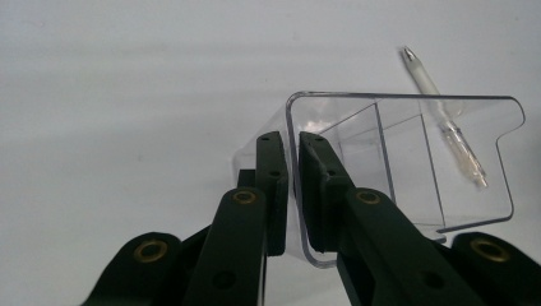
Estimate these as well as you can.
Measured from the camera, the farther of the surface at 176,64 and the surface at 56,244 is the surface at 176,64.
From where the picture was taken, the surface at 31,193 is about 15.3 cm away.
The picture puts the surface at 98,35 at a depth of 17.9 cm.
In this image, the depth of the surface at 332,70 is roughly 22.8 cm.
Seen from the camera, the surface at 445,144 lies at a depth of 24.9 cm.
